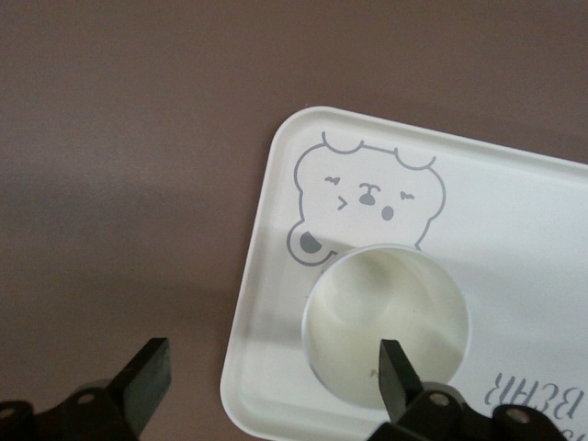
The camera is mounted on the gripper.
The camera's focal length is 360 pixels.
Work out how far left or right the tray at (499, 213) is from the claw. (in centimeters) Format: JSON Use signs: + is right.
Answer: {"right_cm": 14.8}
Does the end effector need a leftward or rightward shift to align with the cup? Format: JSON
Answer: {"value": "right"}
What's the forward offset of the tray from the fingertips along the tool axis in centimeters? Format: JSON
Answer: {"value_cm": 8.3}
